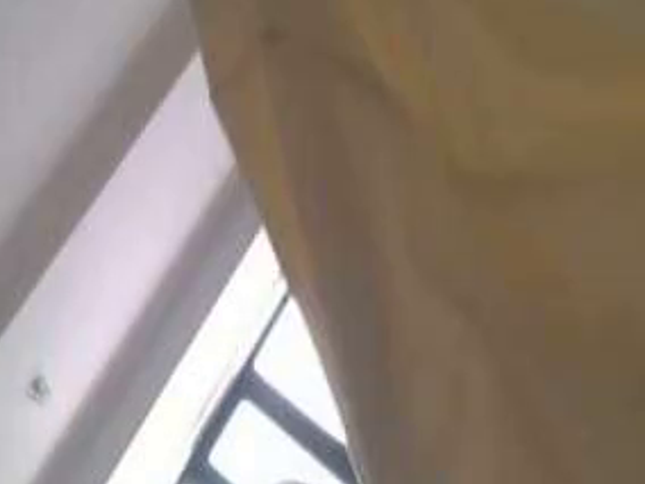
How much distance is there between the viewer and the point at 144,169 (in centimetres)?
293.7

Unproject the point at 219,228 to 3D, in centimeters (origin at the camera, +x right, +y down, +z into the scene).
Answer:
(-55.0, -5.3, 383.1)

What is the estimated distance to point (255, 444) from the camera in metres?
4.719

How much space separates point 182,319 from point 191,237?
12.21 inches

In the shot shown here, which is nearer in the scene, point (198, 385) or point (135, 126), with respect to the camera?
point (135, 126)

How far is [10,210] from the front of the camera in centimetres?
239.2

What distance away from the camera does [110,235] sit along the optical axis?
2.864 meters

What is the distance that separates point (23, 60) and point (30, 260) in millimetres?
575

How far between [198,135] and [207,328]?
32.17 inches

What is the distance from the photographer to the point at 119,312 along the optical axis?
3.211m

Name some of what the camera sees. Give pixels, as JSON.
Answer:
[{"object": "fabric", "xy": [546, 196]}]

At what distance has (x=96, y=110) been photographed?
8.758ft

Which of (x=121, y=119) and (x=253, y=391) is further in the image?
(x=253, y=391)

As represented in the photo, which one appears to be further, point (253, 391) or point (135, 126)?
point (253, 391)

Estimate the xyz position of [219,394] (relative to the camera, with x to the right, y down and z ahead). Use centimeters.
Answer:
(-69.0, 75.2, 479.2)

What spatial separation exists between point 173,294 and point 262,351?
4.706 ft

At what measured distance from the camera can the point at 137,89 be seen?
2.857 metres

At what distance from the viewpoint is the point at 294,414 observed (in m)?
4.815
